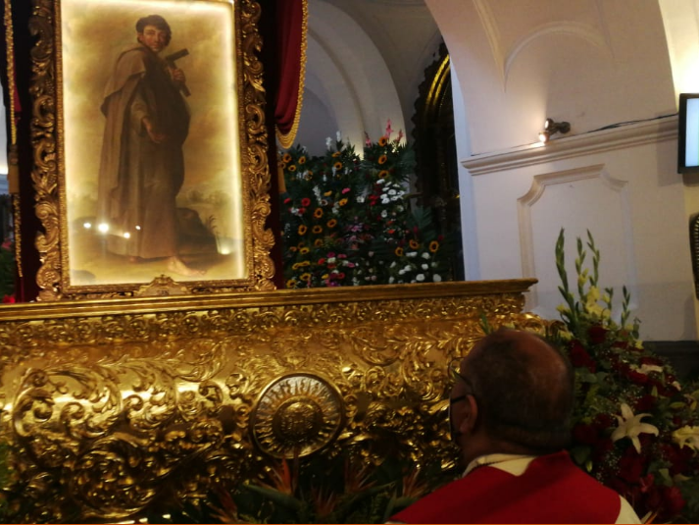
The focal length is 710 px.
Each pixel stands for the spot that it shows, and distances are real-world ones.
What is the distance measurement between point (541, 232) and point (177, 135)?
2.71 meters

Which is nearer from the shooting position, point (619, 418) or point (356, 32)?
point (619, 418)

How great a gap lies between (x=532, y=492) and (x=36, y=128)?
134 inches

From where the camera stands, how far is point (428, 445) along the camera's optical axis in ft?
8.97

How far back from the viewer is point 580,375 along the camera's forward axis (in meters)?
2.05

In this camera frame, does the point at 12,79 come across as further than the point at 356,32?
No

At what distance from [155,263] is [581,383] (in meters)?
2.53

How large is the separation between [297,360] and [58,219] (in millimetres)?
1863

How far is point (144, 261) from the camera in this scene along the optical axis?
3.86 m

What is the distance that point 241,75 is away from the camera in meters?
4.19

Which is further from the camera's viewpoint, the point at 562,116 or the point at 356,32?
the point at 356,32

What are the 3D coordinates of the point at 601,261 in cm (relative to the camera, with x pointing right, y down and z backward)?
(173, -1, -488)

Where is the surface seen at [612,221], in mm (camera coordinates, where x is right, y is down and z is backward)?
(1788, -280, -4827)

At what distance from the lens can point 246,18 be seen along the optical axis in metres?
4.24

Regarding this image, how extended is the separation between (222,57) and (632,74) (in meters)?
2.67

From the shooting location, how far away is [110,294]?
3772mm

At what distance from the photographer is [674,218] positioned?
4546mm

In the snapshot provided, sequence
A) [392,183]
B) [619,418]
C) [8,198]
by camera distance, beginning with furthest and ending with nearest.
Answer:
[8,198] → [392,183] → [619,418]

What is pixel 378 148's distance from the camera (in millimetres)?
5981

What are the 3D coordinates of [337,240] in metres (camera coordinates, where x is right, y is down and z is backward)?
(-0.09, -0.17, -5.70)

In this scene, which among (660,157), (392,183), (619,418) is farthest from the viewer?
(392,183)

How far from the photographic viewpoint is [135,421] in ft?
7.72

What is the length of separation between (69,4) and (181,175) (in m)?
1.11
